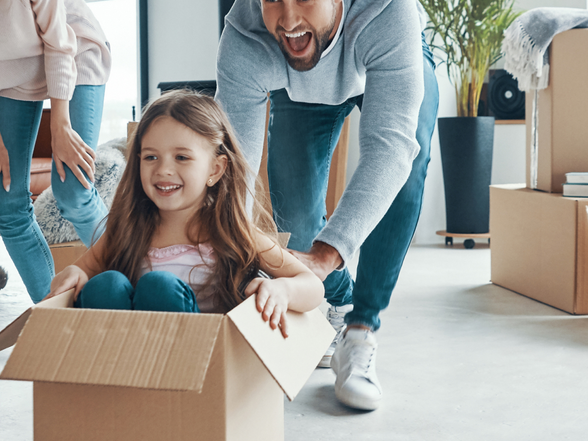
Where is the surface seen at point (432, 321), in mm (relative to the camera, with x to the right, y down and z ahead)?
(367, 272, 2569)

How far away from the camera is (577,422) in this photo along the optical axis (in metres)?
1.71

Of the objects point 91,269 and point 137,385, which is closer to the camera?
point 137,385

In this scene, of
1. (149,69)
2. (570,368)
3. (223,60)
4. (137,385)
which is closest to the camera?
(137,385)

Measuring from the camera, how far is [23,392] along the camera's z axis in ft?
5.78

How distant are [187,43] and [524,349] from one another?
4001mm

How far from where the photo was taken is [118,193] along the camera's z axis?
140 cm

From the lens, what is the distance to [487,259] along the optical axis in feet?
12.3

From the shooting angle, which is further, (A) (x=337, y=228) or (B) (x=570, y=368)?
(B) (x=570, y=368)

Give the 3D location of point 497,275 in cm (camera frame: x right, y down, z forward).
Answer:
(66, 18, 317)

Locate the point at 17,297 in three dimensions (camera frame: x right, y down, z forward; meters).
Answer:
(-0.89, 0.25, 2.82)

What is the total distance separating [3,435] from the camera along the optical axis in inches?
59.4

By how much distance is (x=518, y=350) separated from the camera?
226 cm

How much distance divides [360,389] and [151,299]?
24.8 inches

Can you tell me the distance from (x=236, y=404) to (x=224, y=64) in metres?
0.73

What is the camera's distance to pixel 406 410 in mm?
1746

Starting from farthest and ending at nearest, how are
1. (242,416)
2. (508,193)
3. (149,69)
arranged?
1. (149,69)
2. (508,193)
3. (242,416)

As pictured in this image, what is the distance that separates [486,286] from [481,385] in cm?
124

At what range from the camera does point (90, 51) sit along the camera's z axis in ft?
6.37

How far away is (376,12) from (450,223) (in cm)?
270

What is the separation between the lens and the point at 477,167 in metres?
4.14

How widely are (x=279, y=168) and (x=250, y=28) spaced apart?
1.20ft

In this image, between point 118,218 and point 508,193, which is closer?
point 118,218
